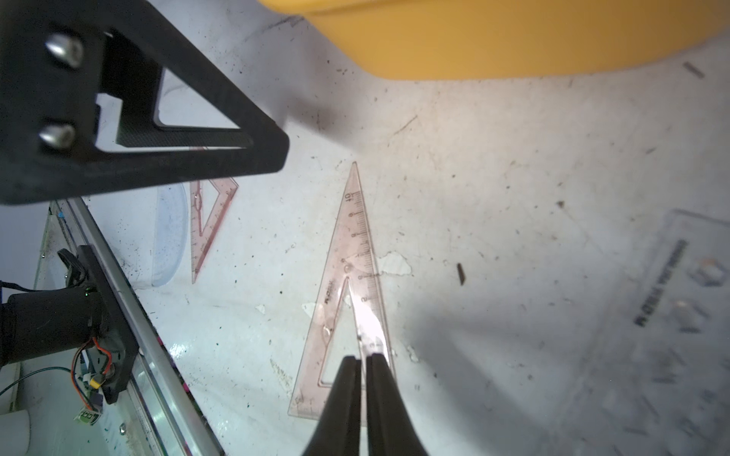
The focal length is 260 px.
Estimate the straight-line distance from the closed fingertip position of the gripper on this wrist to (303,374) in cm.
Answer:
6.7

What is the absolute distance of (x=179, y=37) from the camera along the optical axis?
75mm

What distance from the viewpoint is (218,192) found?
7.81 inches

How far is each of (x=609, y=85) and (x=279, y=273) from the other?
170 mm

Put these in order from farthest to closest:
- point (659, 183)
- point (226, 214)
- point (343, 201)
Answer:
point (226, 214), point (343, 201), point (659, 183)

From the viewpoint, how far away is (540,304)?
0.093m

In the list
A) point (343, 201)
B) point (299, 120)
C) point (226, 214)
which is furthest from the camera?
point (226, 214)

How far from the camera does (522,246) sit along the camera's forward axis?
0.096 m

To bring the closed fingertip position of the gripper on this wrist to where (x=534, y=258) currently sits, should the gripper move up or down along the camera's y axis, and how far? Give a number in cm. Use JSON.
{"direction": "up", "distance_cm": 3.9}

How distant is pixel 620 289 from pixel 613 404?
0.034 metres

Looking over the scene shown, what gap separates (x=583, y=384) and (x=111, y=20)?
0.561 feet

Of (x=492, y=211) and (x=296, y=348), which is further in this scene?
(x=296, y=348)

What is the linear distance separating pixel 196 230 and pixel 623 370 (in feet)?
0.846

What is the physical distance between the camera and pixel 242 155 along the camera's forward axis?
98 mm

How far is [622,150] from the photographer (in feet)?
0.274

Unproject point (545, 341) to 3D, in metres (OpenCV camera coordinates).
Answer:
(0.066, 0.039, 0.091)

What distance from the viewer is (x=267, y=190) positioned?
17.0cm

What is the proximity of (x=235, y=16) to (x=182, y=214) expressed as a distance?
158mm

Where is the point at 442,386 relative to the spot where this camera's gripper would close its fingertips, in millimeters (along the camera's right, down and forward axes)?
(34, 14, 13)

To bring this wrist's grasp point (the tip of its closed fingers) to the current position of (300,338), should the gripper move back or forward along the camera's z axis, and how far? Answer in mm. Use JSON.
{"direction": "forward", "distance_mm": 54}

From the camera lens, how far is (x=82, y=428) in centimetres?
31.5

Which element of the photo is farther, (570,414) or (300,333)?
(300,333)

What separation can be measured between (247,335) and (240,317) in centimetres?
1.3

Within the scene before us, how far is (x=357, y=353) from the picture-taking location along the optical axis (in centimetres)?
12.9

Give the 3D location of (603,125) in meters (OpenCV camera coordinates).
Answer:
(0.082, -0.031, 0.086)

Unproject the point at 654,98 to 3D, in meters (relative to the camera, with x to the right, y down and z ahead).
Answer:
(0.093, -0.037, 0.080)

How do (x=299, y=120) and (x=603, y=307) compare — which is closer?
(x=603, y=307)
